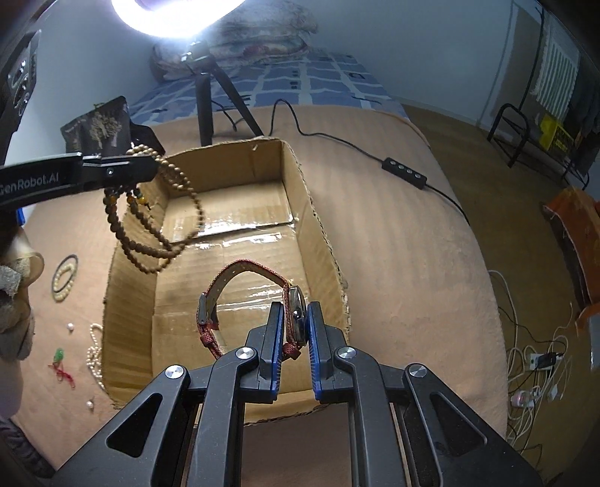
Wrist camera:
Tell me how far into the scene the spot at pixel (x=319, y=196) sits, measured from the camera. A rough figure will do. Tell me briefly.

27 cm.

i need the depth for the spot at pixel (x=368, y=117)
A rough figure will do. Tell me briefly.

Estimated at 40 cm.

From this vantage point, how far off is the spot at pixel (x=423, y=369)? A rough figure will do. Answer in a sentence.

It's roughly 6 cm from the lens.

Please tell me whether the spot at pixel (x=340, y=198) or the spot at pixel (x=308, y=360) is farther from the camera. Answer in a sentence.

The farther one is the spot at pixel (x=340, y=198).

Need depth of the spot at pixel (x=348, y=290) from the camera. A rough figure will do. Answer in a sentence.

Its depth is about 20 cm.

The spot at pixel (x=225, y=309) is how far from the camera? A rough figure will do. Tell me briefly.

Looks like 19 cm.

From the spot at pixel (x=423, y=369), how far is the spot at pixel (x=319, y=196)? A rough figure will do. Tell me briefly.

approx 23 cm

